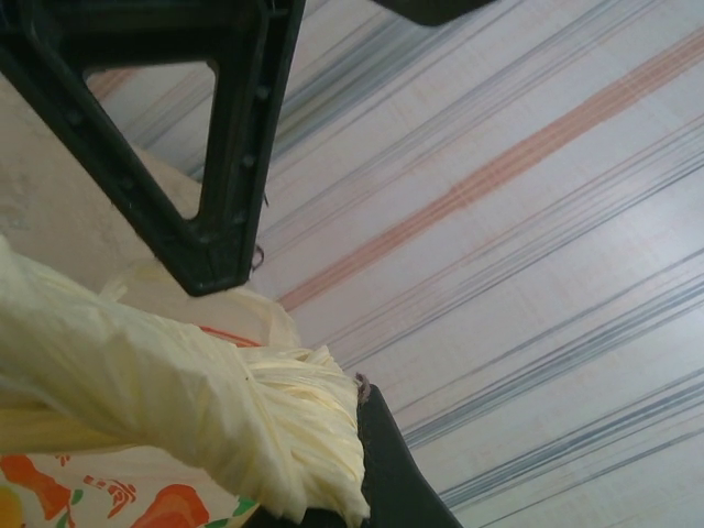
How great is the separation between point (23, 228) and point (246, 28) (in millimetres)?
389

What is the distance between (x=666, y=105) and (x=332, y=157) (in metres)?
0.485

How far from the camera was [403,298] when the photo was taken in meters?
0.635

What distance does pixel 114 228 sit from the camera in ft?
1.587

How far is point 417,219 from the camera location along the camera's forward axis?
661 mm

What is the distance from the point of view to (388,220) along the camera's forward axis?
67.9 cm

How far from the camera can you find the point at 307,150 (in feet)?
2.556

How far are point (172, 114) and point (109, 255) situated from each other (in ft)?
1.089

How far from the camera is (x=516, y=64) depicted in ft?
2.190

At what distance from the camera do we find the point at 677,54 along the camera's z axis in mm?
579

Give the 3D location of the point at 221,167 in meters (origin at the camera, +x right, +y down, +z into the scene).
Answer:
(-0.031, -0.023, 0.104)

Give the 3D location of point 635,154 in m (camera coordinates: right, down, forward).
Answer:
(0.377, -0.141, 0.566)

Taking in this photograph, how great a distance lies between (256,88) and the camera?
0.315 ft

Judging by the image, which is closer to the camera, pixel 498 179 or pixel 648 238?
pixel 648 238

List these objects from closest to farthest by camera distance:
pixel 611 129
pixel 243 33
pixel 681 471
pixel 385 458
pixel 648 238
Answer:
1. pixel 385 458
2. pixel 243 33
3. pixel 681 471
4. pixel 648 238
5. pixel 611 129

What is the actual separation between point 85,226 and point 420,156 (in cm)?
47.5

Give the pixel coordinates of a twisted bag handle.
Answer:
[166,380]

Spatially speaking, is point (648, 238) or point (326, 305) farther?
point (326, 305)
